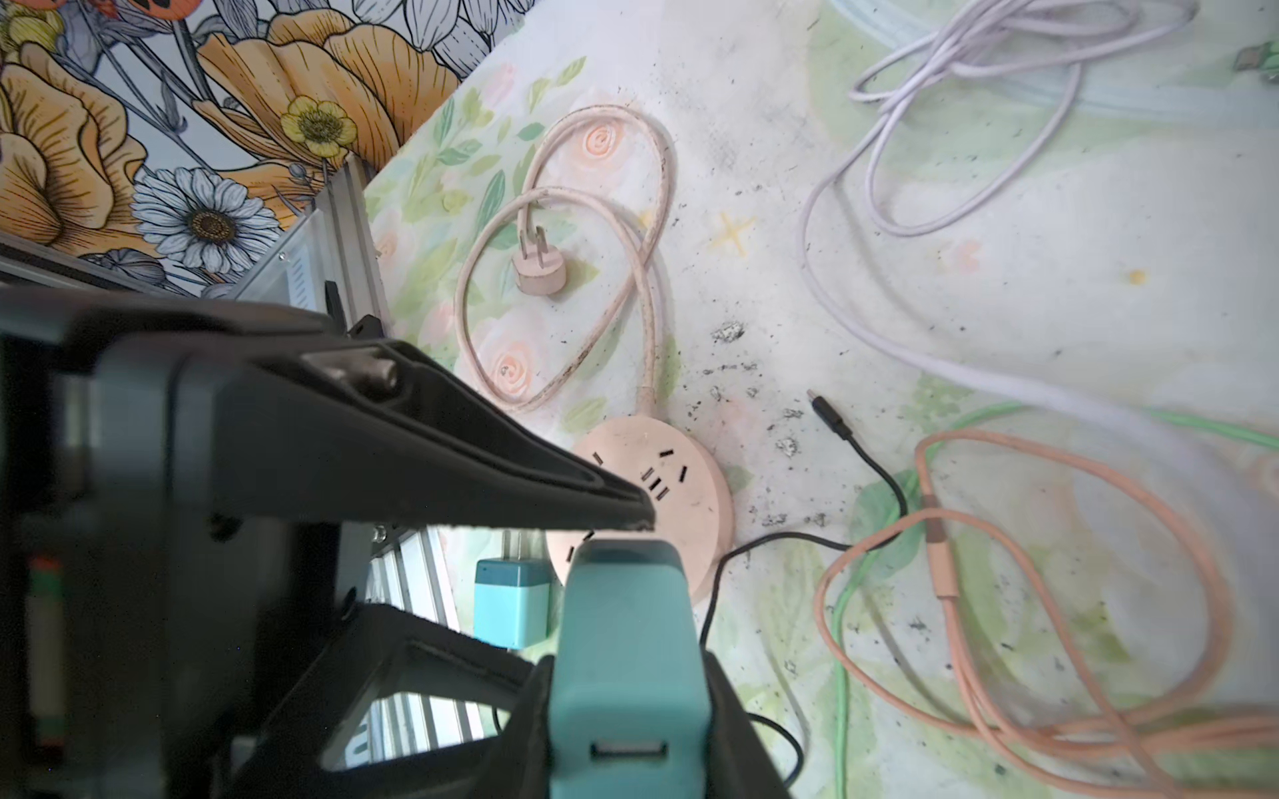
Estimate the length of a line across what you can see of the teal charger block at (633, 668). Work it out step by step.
Actual size ≈ 2.5 cm
Edge pixels: (554, 668), (703, 668)
Size in pixels = 703 - 554 = 149 px
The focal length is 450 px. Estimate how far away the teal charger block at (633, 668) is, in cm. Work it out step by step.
Distance from the camera = focal length · actual size / size in pixels = 450 · 2.5 / 149 = 7.6 cm
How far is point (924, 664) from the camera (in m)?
0.190
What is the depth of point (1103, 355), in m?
0.185
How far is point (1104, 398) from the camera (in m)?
0.182
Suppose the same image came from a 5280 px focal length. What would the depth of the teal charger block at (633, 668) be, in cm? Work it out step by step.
Distance from the camera = focal length · actual size / size in pixels = 5280 · 2.5 / 149 = 88.6 cm
